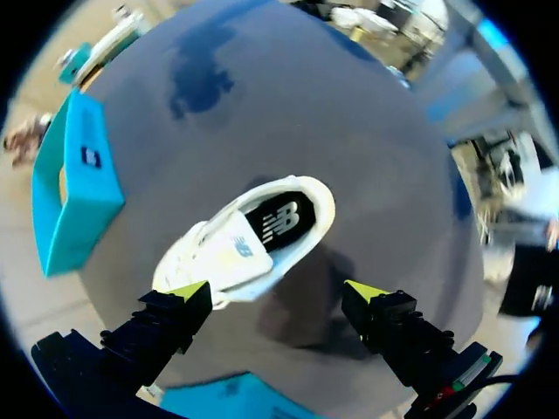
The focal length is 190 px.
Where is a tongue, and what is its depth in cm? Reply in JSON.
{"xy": [235, 251], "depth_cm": 16.9}
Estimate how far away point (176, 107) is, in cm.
27.2
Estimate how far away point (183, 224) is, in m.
0.266
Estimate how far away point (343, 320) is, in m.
0.264
